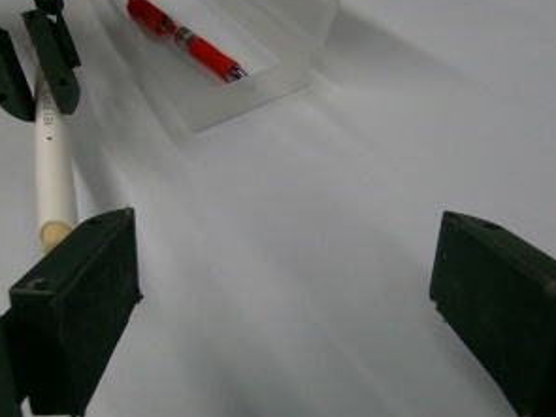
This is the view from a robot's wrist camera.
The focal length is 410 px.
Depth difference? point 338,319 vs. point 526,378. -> 6.5 cm
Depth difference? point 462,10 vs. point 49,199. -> 13.0 cm
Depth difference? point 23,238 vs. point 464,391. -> 4.1 cm
